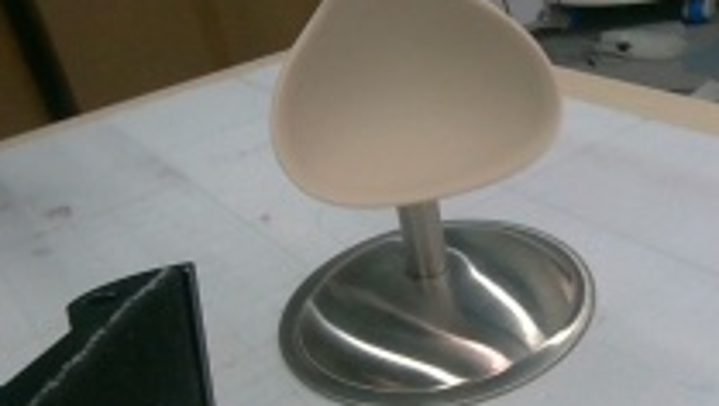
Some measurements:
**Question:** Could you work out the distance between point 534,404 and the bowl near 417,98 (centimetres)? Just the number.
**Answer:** 12.4

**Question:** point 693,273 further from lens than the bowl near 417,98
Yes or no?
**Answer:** yes

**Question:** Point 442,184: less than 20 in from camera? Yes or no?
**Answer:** yes

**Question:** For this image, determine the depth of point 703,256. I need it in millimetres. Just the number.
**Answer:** 339

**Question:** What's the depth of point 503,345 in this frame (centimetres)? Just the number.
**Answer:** 30.2

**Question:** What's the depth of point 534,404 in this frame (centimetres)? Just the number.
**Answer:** 27.6

